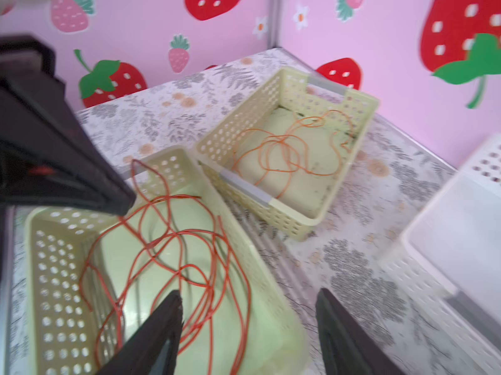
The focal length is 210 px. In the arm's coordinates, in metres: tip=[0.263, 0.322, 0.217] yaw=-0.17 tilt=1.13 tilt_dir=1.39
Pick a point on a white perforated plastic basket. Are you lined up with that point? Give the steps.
White perforated plastic basket: pixel (469, 259)
Where the gripper would land if lowered straight down: (243, 337)
Gap right in the image ~ 0.326 m
Gap up in the image ~ 0.083 m
Image right, in the arm's axes = (cos(yaw), sin(yaw)) = (cos(-0.17), sin(-0.17)) = (0.986, -0.169)
Image up, in the arm's axes = (-sin(yaw), cos(yaw)) = (0.169, 0.986)
Move = gap right * image right + gap up * image up = 0.326 * (0.986, -0.169) + 0.083 * (0.169, 0.986) = (0.335, 0.027) m
New position = tip + move = (0.263, 0.322) + (0.335, 0.027) = (0.598, 0.349) m
Length of the move = sqrt(0.335**2 + 0.027**2) = 0.336 m
Lined up (within 0.02 m)? 0.336 >= 0.02, so no
